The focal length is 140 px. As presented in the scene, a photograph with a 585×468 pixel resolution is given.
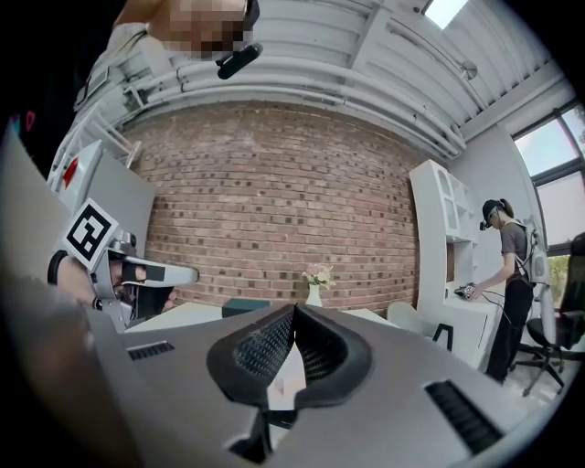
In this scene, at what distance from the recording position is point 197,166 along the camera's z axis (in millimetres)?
895

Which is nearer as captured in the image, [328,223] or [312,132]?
[328,223]

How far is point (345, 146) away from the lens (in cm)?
110.5

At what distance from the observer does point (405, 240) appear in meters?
1.042

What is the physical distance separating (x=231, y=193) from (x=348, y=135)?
121.5 centimetres

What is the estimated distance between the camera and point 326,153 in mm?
1059

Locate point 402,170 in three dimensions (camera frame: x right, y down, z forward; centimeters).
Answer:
(116.5, -68.8, 117.9)

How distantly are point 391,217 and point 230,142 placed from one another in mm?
1508

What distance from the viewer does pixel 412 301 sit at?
972mm

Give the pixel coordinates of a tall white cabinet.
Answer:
(440, 242)

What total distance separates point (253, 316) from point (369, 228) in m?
1.113

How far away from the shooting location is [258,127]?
1.020 m

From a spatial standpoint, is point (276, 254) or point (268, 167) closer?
point (276, 254)

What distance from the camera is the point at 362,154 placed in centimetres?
111.9

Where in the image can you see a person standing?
(507,273)

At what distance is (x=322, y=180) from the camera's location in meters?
1.006

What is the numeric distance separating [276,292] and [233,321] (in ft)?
2.736

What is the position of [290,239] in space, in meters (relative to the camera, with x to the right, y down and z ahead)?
(-0.025, 0.036, 0.903)

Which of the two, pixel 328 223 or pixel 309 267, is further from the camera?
pixel 328 223
